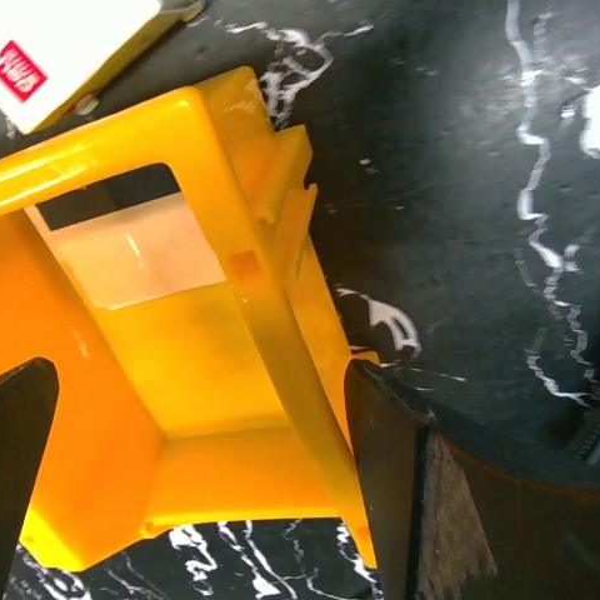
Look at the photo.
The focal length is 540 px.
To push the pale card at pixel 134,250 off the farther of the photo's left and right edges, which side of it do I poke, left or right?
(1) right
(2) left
2
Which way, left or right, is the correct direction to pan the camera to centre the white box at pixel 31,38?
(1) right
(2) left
2
